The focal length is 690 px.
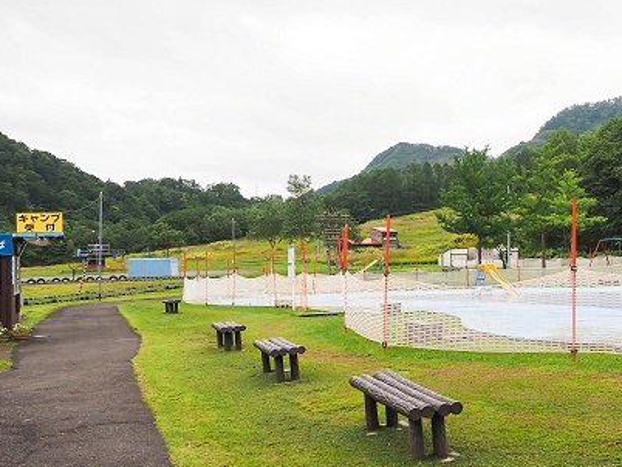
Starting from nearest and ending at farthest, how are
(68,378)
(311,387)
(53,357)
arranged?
1. (311,387)
2. (68,378)
3. (53,357)

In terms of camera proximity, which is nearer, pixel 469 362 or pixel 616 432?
pixel 616 432

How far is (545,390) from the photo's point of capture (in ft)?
29.5

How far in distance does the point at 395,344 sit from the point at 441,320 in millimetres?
1195

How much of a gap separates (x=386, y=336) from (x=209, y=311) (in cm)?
1609

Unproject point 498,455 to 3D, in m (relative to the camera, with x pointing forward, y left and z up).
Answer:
(6.26, -1.77, -2.09)

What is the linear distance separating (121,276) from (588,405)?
257ft

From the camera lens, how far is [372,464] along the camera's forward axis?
20.8 feet

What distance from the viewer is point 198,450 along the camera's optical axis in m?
7.38

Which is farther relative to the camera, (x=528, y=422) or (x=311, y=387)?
(x=311, y=387)

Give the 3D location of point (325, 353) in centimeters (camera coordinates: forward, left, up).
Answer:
(1423, -34, -249)

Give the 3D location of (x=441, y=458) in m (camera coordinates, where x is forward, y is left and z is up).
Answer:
(6.34, -1.24, -2.13)

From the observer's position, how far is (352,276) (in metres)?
40.2

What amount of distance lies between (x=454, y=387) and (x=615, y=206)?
64726mm

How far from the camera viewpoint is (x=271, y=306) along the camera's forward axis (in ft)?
98.8

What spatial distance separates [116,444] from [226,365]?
221 inches

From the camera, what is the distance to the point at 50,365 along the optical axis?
48.6 feet

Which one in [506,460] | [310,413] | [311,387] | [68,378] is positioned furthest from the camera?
[68,378]

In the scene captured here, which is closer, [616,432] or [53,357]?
[616,432]

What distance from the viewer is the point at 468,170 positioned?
52016mm

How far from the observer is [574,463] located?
5824 mm

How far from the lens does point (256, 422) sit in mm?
8479

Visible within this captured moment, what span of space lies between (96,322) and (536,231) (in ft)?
142
